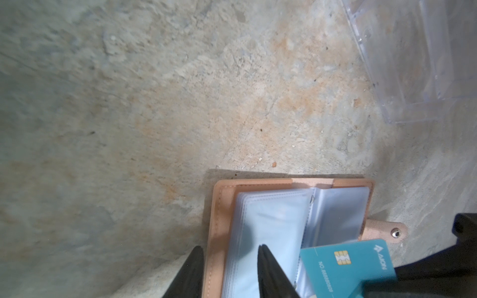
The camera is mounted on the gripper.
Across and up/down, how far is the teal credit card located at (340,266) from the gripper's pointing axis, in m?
0.080 m to the right, 0.030 m down
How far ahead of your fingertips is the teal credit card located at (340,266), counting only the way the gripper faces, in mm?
12 mm
